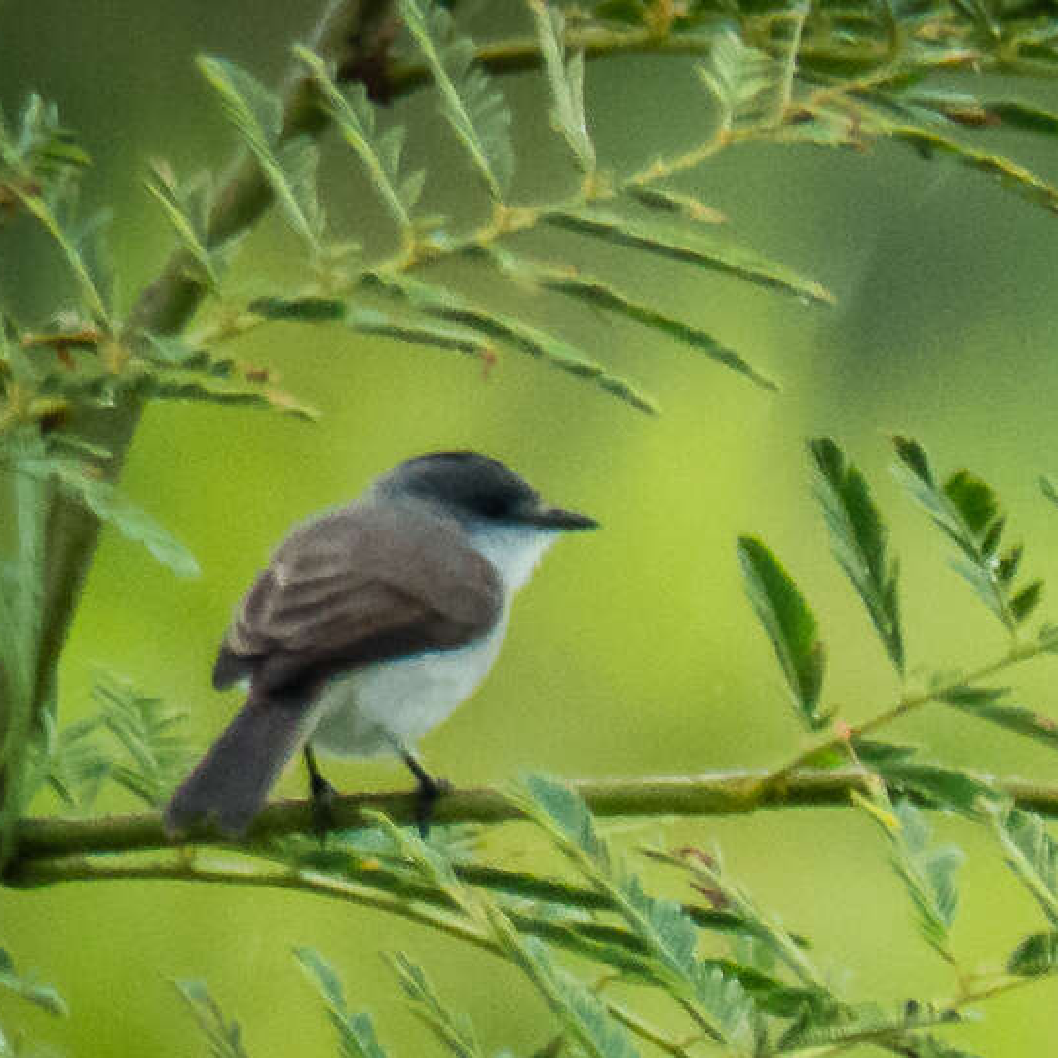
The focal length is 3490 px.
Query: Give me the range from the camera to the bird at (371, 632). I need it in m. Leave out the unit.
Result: 0.78
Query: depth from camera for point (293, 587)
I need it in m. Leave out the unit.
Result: 0.77
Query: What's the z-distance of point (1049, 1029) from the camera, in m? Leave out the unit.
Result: 0.91
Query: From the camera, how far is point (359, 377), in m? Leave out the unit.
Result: 0.96
